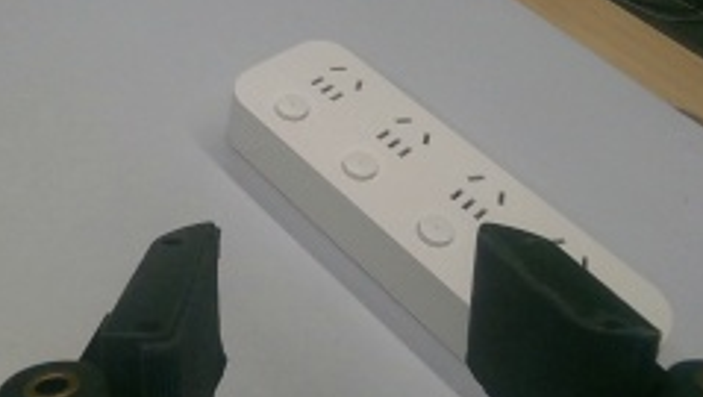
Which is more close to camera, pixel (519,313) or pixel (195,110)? Pixel (519,313).
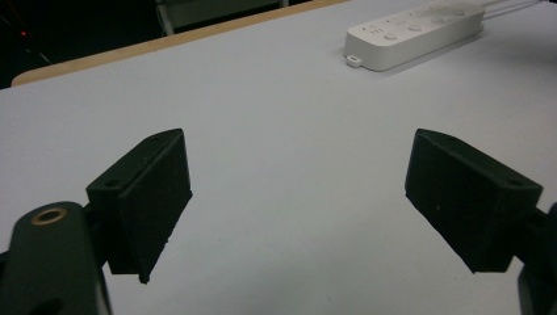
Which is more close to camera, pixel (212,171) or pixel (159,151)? Pixel (159,151).
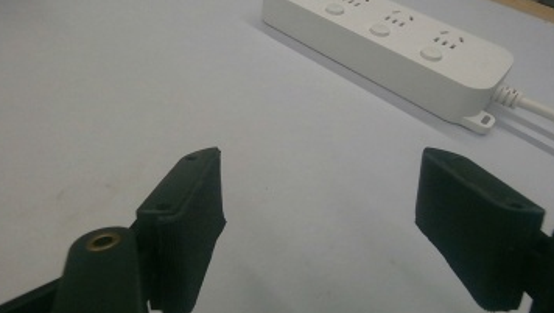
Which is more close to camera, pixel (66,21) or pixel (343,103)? Pixel (343,103).
